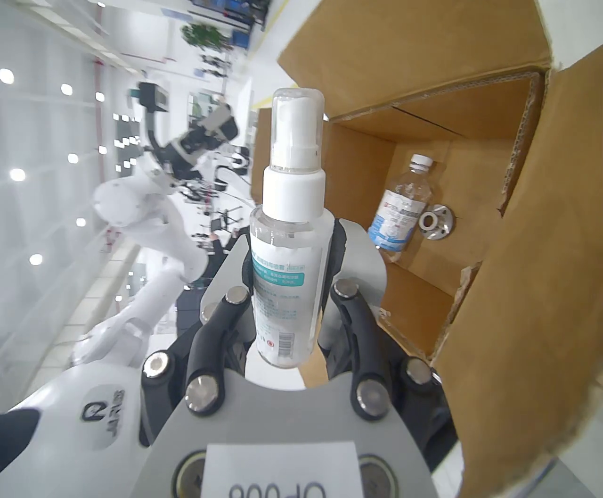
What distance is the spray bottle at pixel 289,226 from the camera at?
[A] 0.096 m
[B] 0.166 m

[A]

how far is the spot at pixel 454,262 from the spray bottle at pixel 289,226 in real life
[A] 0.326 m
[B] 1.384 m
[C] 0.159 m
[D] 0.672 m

[A]

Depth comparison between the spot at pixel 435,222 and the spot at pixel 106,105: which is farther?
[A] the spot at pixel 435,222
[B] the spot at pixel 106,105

[B]

